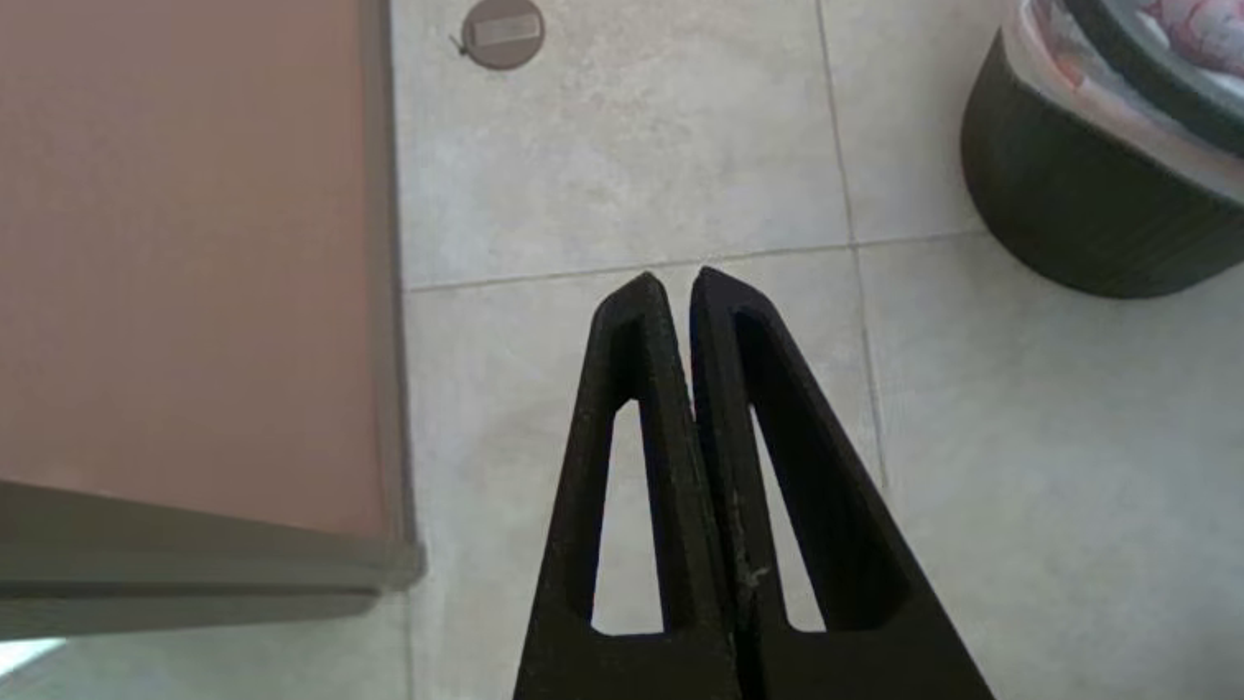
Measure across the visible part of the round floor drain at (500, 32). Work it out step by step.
Real span ≈ 5.8 cm
Edge pixels: (463, 32), (543, 32)
Span in pixels = 543 − 463 = 80 px
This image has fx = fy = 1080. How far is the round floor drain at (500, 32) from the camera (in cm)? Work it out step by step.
Depth = focal length × real span / span in pixels = 1080 × 5.8 / 80 = 78.3 cm
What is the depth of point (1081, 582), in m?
0.647
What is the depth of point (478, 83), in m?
0.759
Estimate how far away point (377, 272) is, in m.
0.681
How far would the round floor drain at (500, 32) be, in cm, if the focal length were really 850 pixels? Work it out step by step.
Depth = focal length × real span / span in pixels = 850 × 5.8 / 80 = 61.6 cm
